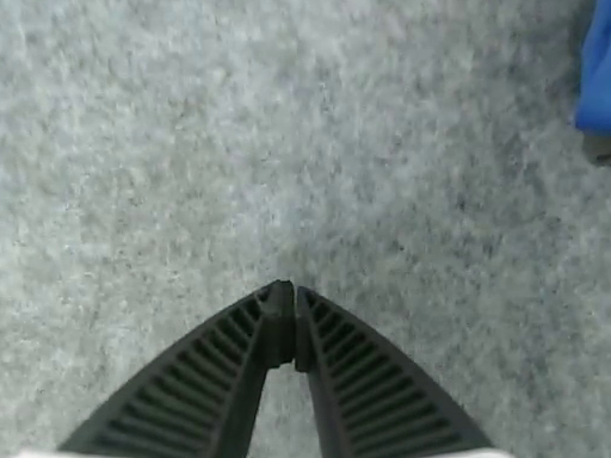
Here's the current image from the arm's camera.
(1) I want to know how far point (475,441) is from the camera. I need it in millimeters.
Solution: 82mm
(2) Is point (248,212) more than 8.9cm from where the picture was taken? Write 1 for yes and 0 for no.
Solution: 1
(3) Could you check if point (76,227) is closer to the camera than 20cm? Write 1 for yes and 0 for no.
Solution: 1
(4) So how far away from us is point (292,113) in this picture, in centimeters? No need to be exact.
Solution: 14cm
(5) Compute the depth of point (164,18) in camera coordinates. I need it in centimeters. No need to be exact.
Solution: 15cm
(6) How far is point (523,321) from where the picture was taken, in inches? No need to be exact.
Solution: 5in
